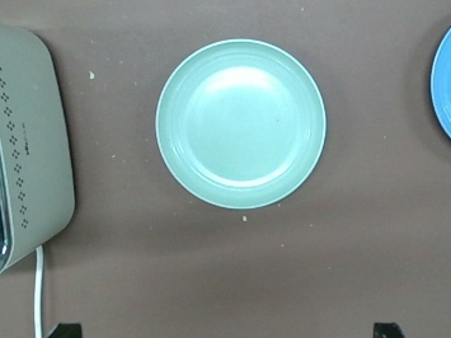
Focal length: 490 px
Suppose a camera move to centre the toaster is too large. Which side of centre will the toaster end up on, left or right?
right

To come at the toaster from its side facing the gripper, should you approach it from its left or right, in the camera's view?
right

